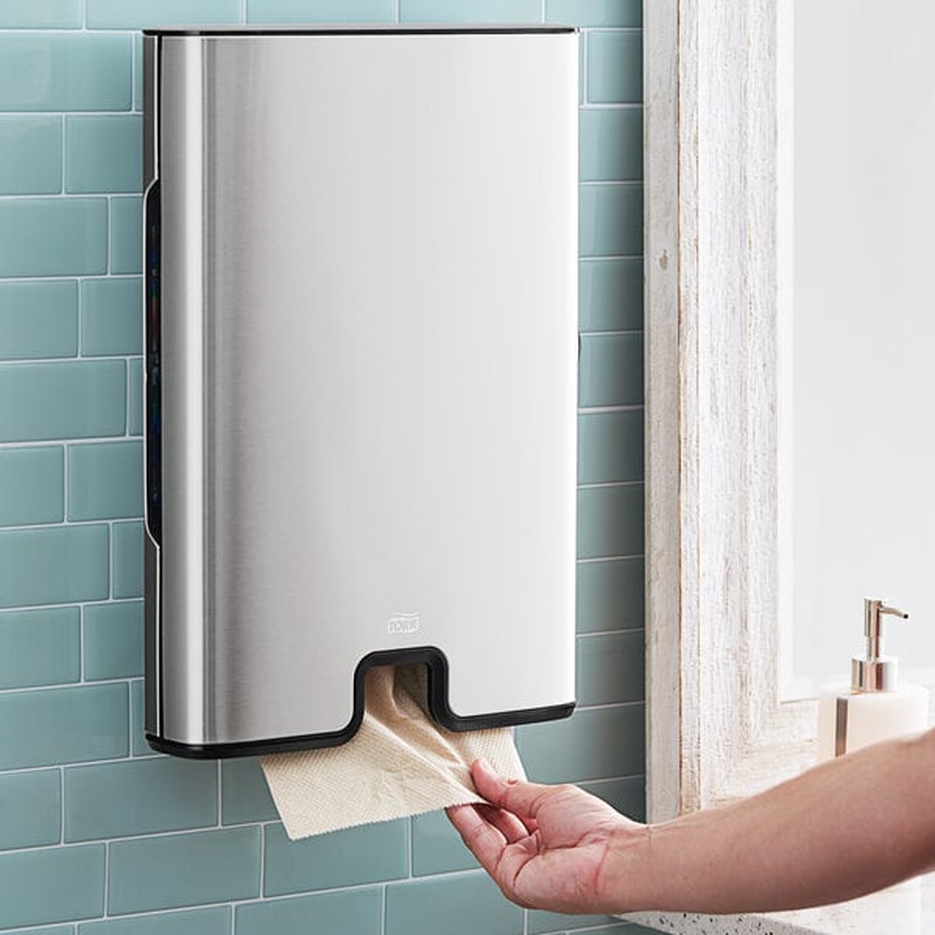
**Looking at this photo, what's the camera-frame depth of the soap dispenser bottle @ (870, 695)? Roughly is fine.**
1.61 meters.

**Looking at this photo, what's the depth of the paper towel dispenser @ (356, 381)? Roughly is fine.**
1.48 meters.

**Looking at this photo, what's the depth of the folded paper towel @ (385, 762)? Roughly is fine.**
1.50 meters.

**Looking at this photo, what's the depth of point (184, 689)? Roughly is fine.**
1.47 meters.

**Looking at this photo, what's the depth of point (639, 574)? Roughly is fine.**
1.70 meters.

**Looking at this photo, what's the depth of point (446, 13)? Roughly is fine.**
1.61 meters.

